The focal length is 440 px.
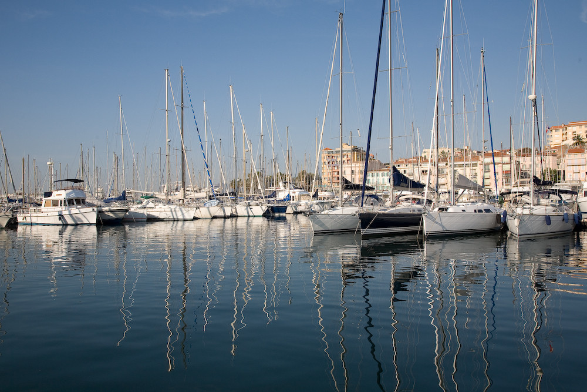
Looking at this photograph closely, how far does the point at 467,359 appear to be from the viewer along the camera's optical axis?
6.98m

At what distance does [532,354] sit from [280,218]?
141ft

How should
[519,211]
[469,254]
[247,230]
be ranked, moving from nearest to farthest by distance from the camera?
1. [469,254]
2. [519,211]
3. [247,230]

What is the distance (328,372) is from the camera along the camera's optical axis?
21.3 ft

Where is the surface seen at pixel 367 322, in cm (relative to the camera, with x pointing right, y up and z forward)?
(150, -257, 899)

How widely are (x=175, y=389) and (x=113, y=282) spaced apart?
8123mm

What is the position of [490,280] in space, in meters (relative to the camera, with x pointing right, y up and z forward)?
(5.90, -2.53, 13.23)

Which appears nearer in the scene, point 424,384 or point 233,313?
point 424,384

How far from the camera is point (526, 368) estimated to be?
6602 millimetres

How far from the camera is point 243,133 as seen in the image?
184ft

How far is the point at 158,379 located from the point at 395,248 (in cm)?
1635

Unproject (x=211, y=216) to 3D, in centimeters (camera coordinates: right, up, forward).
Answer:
(-894, -224, 4822)

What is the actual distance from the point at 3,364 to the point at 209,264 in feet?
31.7

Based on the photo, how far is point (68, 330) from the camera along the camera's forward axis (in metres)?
8.52

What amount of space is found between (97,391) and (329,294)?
21.8ft

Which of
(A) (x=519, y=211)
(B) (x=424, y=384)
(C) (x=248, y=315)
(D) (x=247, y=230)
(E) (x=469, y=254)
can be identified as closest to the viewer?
(B) (x=424, y=384)

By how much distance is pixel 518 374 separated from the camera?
6.41m

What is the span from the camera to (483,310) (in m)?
9.80

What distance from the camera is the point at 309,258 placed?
704 inches

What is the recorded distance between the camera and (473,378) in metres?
6.26

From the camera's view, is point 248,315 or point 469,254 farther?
point 469,254

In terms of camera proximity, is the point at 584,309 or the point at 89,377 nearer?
the point at 89,377

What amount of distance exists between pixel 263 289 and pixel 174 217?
35.6 m
